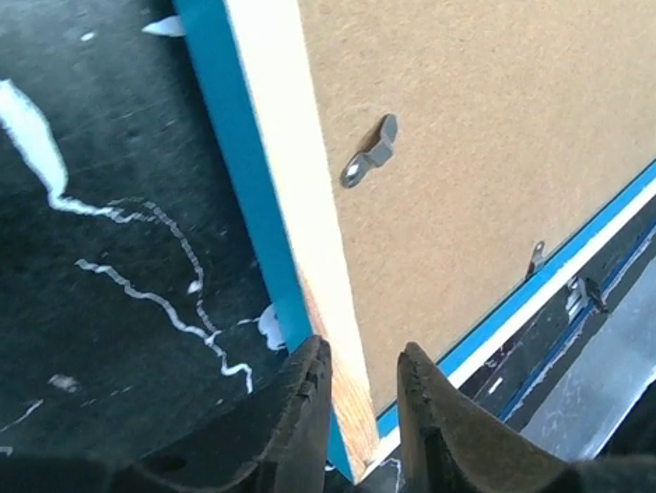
The point at 569,307 has a depth from the camera of 388 mm.
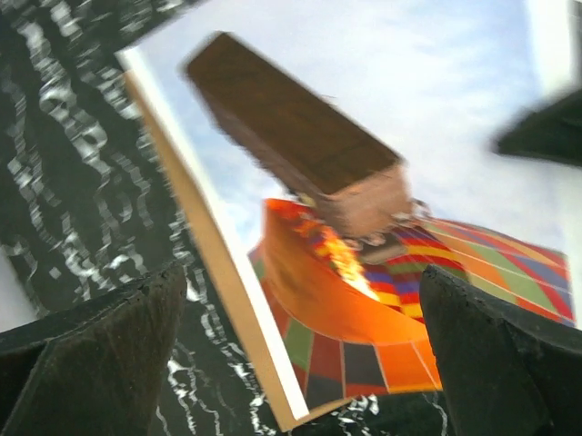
The point at 546,160 has a depth from the camera of 217 mm.
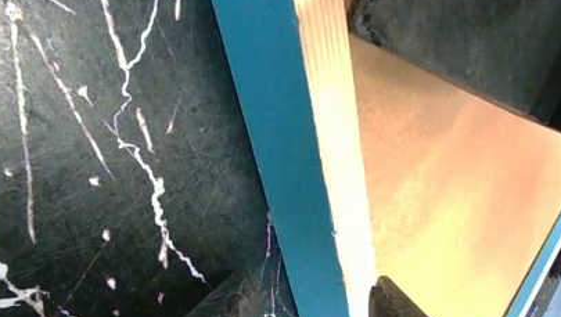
The point at 236,136 has a depth from the camera of 133 mm.
